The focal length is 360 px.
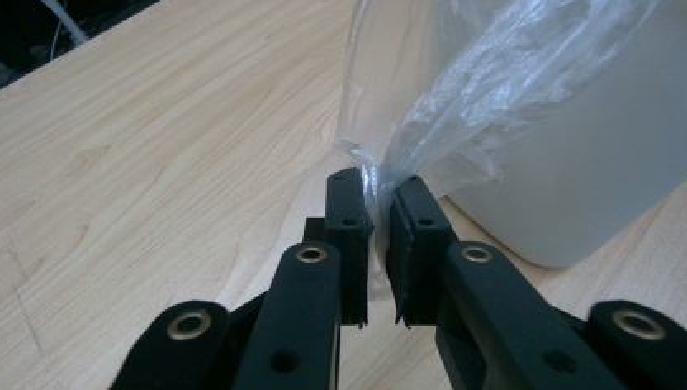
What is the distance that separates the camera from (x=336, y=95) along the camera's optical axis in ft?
0.953

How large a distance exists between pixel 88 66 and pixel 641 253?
1.598 ft

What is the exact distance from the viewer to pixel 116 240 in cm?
24.0

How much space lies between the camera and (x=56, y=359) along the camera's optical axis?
200mm

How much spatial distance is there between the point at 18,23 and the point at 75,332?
2.051 meters

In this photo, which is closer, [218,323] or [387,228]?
[218,323]

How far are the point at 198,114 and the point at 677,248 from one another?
333mm

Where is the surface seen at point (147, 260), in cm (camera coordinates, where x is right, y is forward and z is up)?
(-12.5, 22.9, -4.2)

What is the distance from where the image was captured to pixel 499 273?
0.224 ft

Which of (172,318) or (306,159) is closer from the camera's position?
(172,318)

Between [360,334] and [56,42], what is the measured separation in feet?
6.975

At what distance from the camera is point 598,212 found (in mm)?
157

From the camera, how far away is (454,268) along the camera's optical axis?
2.82 inches

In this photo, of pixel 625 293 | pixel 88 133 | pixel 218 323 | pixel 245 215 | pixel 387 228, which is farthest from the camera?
pixel 88 133

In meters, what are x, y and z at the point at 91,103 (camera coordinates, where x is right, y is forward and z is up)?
(-0.234, 0.331, 0.085)

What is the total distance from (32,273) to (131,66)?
21.7 centimetres

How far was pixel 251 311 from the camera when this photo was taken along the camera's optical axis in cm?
7.0

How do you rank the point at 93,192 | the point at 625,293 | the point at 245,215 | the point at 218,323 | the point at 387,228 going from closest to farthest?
the point at 218,323, the point at 387,228, the point at 625,293, the point at 245,215, the point at 93,192

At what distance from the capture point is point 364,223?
8.4 cm

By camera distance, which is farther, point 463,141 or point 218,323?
point 463,141

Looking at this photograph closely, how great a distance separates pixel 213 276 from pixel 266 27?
0.263 meters

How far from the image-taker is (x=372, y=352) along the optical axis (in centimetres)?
17.9

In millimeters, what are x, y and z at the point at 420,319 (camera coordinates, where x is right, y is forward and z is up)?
(19, 88, -31)
